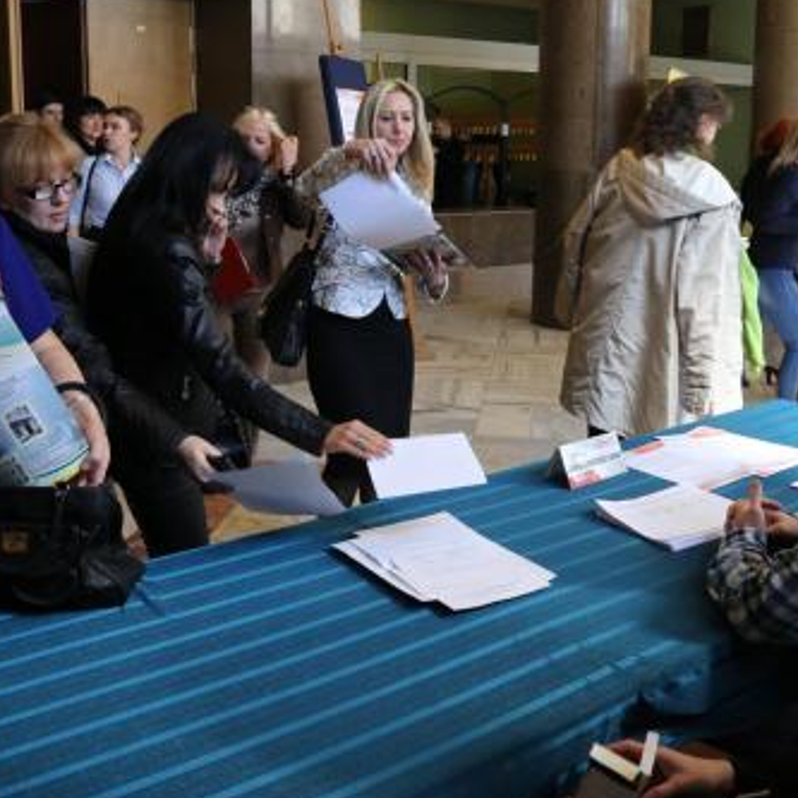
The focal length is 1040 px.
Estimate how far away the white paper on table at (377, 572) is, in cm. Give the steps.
Edges: (336, 543), (431, 602)
Real size ~ 19.2 cm
Size in the image = sqrt((431 - 336)**2 + (602 - 543)**2) = 112 px
Distance = focal length * real size / size in the image = 1040 * 19.2 / 112 = 178.3 cm
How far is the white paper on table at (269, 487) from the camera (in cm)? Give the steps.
Edges: (209, 481), (345, 508)
Real size ~ 23.1 cm
Size in the image = sqrt((345 - 209)**2 + (508 - 481)**2) = 139 px
Distance = focal length * real size / size in the image = 1040 * 23.1 / 139 = 172.8 cm
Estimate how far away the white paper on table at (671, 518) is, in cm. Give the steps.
Edges: (608, 521), (730, 500)
Real size ~ 24.7 cm
Size in the image = sqrt((730 - 608)**2 + (521 - 500)**2) = 124 px
Distance = focal length * real size / size in the image = 1040 * 24.7 / 124 = 207.2 cm
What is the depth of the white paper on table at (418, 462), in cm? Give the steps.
Edges: (368, 473), (477, 456)
Real size ~ 22.7 cm
Size in the image = sqrt((477 - 368)**2 + (473 - 456)**2) = 110 px
Distance = focal length * real size / size in the image = 1040 * 22.7 / 110 = 214.6 cm
